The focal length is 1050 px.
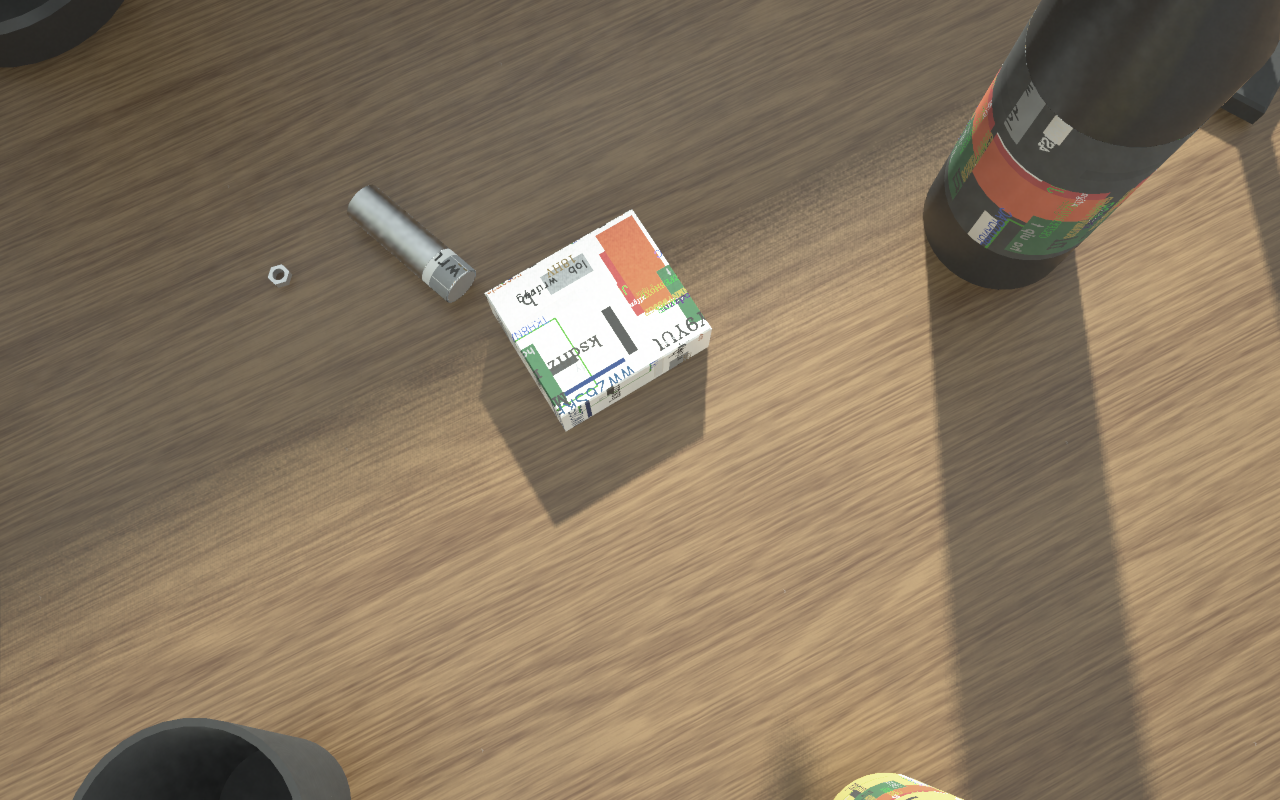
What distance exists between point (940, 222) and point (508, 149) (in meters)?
0.224

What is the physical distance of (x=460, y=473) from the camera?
0.508 m

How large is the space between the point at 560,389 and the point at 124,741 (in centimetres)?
22.5

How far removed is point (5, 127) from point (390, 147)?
20.6 cm

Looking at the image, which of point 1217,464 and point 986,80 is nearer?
point 1217,464

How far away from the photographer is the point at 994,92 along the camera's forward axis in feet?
1.414

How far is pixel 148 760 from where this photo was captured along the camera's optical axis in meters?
0.399

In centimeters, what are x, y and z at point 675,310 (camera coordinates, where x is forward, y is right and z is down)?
(49.7, 1.7, -4.2)

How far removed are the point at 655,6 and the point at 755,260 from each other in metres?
0.157

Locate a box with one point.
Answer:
(599, 319)

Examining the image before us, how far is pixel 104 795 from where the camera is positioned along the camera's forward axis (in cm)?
38.5

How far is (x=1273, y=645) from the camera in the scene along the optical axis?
486 mm

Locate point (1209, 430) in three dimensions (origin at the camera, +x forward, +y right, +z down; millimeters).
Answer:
(512, 278, 15)

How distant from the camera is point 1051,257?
0.491 meters

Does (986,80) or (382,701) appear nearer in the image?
(382,701)

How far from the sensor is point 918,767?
47.4 cm

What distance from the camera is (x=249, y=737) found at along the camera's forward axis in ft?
1.238

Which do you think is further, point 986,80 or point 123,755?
point 986,80
